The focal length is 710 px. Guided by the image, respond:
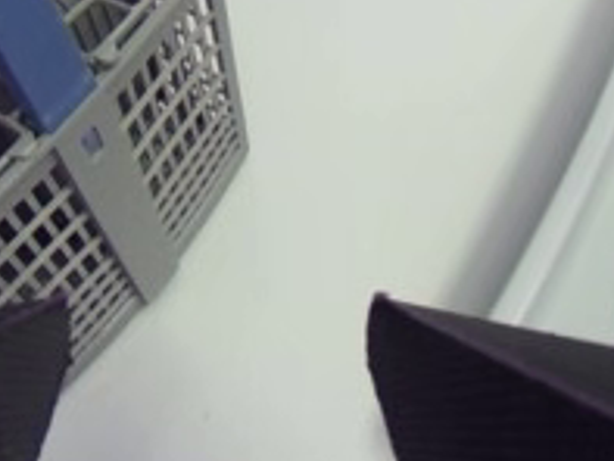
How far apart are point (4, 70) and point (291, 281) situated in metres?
0.15

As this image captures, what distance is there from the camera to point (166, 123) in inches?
8.59

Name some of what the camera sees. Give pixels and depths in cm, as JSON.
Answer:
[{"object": "organizer", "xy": [606, 116], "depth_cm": 24.4}, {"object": "basket", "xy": [38, 70], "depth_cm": 15.1}]

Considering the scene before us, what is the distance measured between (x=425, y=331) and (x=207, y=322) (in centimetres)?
17.9

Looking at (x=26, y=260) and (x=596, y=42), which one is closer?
(x=26, y=260)

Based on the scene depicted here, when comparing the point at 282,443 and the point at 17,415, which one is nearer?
the point at 17,415

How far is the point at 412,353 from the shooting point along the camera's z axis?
0.331 ft

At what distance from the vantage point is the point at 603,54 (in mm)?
318

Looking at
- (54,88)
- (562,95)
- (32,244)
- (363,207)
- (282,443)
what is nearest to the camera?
(54,88)

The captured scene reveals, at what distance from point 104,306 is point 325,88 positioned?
5.62 inches

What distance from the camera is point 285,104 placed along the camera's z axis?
313 millimetres

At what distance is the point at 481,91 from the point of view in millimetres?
311

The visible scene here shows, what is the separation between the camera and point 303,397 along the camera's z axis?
0.25m

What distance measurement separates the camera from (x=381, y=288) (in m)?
0.27

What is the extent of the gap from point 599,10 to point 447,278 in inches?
6.81

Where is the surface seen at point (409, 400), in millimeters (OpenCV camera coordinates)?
(15, 25, 102)

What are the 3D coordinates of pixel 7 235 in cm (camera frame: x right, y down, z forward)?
(-7.8, 0.3, 17.5)

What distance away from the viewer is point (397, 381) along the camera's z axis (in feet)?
0.35
